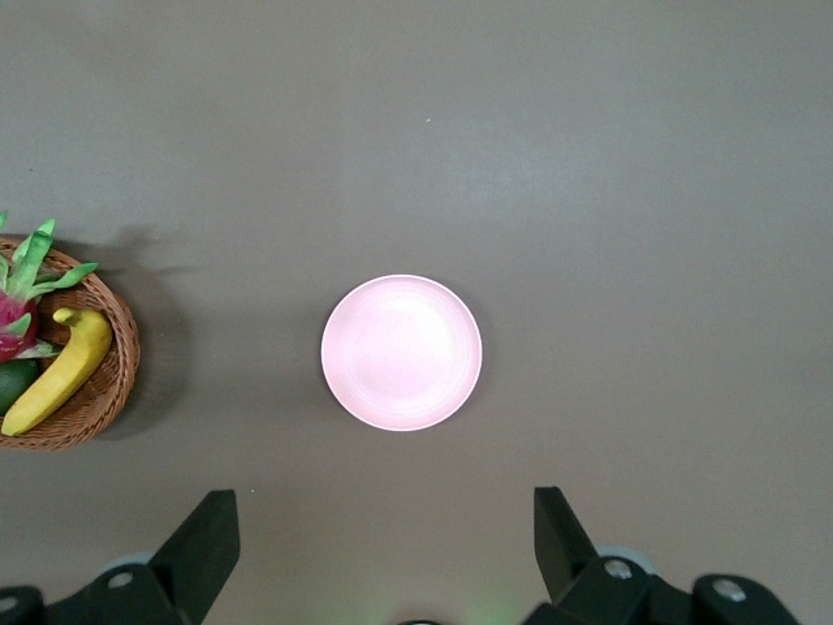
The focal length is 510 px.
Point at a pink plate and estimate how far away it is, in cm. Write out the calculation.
Location: (400, 345)
Edges: (322, 352), (480, 352)
Size in the image = 480 − 322 = 158 px
Real size ≈ 19.6 cm
Depth = focal length × real size ÷ size in the image = 510 × 19.6 ÷ 158 = 63.3 cm
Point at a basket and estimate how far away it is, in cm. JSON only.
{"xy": [96, 402], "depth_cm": 62.1}
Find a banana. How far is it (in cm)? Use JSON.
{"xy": [91, 332], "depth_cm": 56.8}
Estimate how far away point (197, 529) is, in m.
0.124
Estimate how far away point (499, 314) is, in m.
0.636
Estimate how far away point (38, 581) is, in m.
0.687
